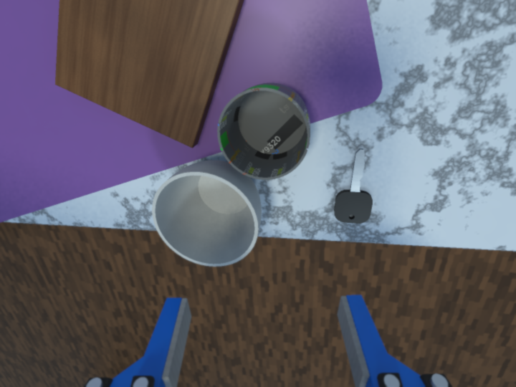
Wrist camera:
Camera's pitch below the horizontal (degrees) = 61
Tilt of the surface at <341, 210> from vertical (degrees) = 90
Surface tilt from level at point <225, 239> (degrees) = 77
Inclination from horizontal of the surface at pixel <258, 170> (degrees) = 89
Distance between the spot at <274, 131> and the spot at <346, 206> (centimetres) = 7.4
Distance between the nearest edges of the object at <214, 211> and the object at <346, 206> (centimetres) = 5.3
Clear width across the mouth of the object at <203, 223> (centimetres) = 6.3
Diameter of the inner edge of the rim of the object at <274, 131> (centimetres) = 4.7
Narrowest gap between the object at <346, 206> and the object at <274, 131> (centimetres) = 3.5
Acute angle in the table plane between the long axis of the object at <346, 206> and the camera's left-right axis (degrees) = 89
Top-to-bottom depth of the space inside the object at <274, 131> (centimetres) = 3.5
